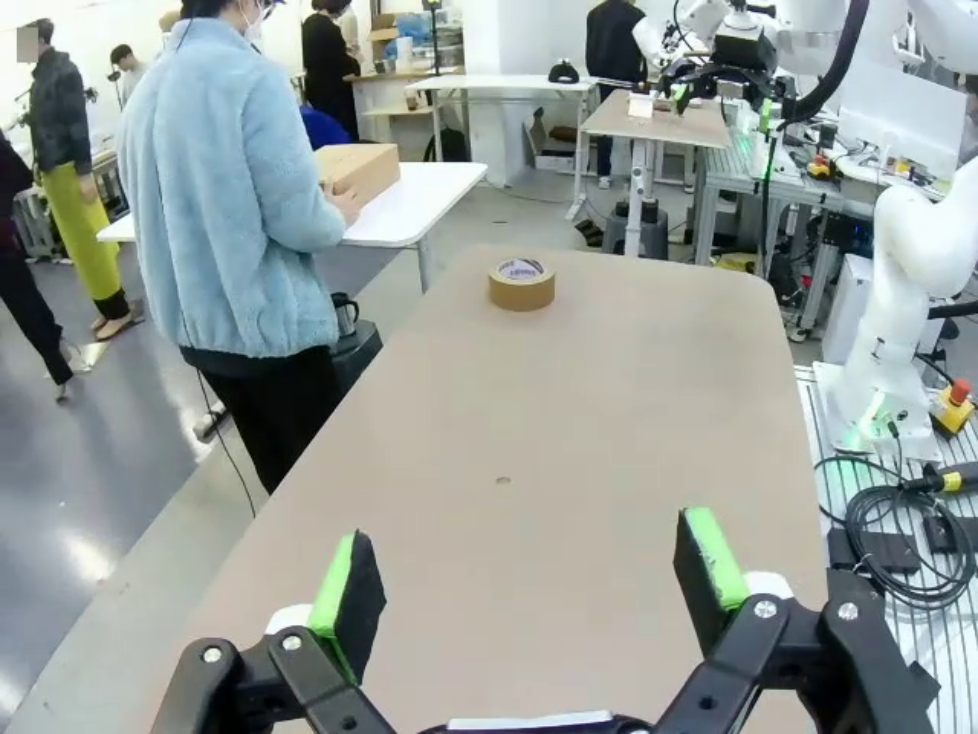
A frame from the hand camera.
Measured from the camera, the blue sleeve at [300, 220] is 783 millimetres away.
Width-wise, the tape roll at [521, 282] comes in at 105 millimetres.
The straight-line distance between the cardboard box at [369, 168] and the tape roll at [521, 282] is 736 millimetres.
